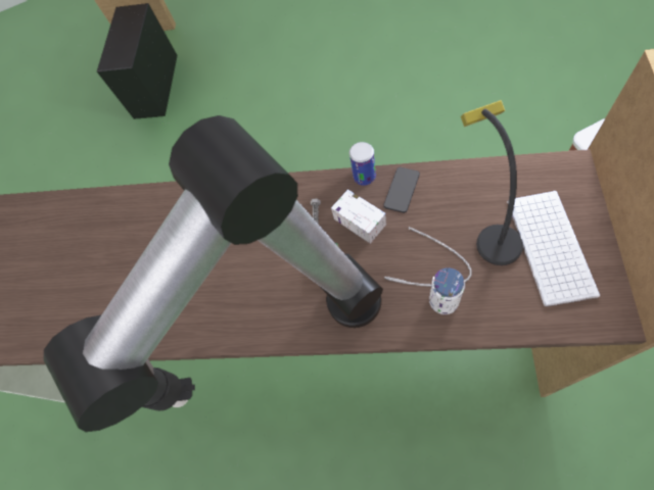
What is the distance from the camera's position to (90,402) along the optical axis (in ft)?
1.891

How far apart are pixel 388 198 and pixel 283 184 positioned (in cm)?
79.7

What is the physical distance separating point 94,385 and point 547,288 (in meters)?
0.978

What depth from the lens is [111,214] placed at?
1.414 meters

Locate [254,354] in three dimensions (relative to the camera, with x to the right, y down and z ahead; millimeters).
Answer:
(-180, 276, 1161)

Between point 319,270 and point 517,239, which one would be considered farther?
point 517,239

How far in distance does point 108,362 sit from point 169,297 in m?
0.124

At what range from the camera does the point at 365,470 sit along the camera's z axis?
1.835 meters

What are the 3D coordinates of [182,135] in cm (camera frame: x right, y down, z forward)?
(-16.4, -12.5, 53.0)

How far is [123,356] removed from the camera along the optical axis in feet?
1.951

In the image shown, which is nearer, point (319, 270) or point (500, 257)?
point (319, 270)

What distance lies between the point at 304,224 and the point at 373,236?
1.918 feet

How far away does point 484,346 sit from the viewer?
42.66 inches

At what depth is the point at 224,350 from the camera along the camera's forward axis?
1.177 meters

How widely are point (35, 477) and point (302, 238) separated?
207.8cm

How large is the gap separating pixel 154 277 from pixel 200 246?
0.070 m

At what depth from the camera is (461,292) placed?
1.023 metres

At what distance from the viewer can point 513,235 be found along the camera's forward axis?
1173mm

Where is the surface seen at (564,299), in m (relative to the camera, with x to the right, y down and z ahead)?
(0.573, 0.132, 1.087)

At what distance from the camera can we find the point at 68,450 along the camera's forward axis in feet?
6.726
